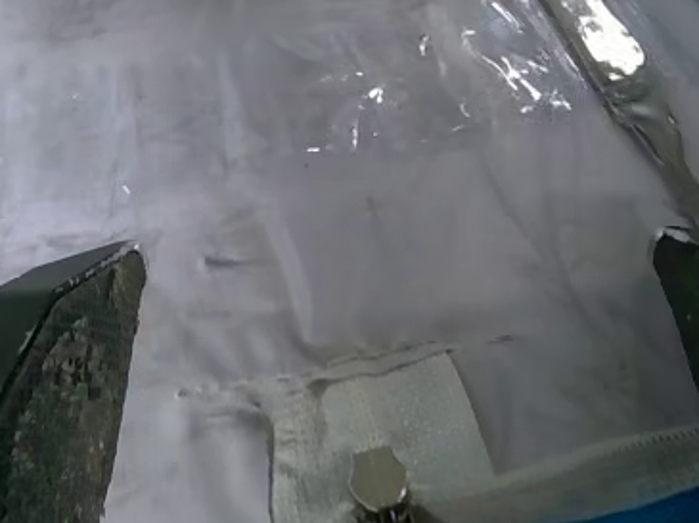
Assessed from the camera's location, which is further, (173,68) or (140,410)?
(173,68)

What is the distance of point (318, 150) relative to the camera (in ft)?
0.408

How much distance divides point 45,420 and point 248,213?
5.5cm

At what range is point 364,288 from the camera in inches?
4.29

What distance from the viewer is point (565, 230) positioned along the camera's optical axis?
4.45 inches

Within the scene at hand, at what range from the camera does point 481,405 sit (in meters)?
0.098

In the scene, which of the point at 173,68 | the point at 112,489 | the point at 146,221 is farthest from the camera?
the point at 173,68

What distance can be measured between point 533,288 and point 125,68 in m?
0.085

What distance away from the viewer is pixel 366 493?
0.091 metres

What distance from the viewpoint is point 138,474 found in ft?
0.310

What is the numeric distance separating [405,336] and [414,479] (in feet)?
0.063

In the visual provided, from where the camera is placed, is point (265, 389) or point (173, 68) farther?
point (173, 68)

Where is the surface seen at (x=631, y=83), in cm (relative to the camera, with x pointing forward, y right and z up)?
(13.1, 4.9, 3.1)

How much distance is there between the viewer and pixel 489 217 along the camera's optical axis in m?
0.115

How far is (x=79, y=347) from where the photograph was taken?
77mm

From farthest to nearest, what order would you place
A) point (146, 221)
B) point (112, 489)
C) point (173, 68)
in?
point (173, 68), point (146, 221), point (112, 489)

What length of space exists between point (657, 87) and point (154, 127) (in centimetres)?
8.8

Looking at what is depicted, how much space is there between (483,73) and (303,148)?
0.036 meters

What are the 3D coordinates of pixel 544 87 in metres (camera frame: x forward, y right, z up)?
(0.131, 0.034, 0.030)

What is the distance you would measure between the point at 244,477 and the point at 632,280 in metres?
0.059

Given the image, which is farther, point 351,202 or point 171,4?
point 171,4

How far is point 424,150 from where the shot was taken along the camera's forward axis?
0.123 m

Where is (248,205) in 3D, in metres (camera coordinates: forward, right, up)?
(0.118, -0.016, 0.009)
